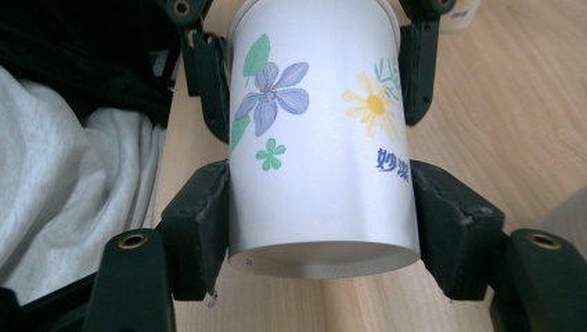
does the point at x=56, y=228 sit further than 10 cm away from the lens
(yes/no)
Yes

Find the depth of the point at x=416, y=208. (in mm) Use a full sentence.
The camera is separated from the point at x=416, y=208 by 85 mm.

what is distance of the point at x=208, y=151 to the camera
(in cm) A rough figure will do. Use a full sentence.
The point at x=208, y=151 sits 25 cm from the camera.

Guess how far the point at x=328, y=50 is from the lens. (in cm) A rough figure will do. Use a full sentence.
The estimated depth of the point at x=328, y=50 from the camera is 8 cm.

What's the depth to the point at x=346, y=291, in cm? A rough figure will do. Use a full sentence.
The camera is separated from the point at x=346, y=291 by 18 cm.

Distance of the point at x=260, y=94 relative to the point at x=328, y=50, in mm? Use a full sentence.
The real-world distance between the point at x=328, y=50 and the point at x=260, y=94 is approximately 22 mm.

